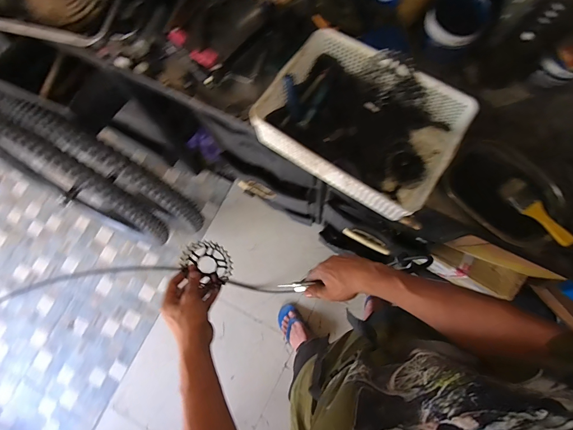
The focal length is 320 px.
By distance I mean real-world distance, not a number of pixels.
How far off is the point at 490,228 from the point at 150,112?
1.015 meters

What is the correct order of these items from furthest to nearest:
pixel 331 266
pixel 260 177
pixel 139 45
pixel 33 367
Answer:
1. pixel 33 367
2. pixel 260 177
3. pixel 139 45
4. pixel 331 266

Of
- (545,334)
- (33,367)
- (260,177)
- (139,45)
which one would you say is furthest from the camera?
(33,367)

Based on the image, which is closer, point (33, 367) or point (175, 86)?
point (175, 86)

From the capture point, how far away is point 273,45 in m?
0.694

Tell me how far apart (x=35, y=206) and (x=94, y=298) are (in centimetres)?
55.9

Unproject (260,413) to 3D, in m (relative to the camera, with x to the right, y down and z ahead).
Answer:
(-0.107, 0.813, 1.302)

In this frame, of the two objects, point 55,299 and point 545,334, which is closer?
point 545,334

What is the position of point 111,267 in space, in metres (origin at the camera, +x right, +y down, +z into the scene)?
(-0.813, 0.244, 1.490)

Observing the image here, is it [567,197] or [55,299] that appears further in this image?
[55,299]

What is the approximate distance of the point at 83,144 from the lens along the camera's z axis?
2.787 feet

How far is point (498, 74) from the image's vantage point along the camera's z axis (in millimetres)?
598

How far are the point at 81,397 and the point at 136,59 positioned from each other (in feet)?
4.655

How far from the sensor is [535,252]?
559mm

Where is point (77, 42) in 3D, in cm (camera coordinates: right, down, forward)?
(-40.5, -33.5, 62.1)

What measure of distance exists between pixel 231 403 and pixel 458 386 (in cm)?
127.8

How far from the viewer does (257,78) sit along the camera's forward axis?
67.9 cm

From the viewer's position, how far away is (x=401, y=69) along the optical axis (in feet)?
1.889

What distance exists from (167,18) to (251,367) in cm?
127.6

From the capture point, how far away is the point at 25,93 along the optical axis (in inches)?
33.61

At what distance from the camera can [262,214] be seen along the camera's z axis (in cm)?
148.1

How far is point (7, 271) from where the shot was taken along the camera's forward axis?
1.514 m

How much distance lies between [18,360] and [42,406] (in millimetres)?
235
